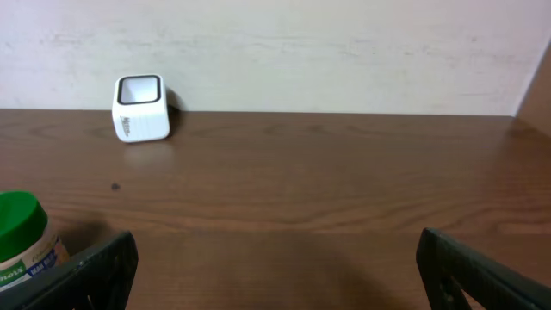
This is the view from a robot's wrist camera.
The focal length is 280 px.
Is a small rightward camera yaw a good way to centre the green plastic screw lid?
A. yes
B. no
B
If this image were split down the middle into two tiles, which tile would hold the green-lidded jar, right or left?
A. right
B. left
B
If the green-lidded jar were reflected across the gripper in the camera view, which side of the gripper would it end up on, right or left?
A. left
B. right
B
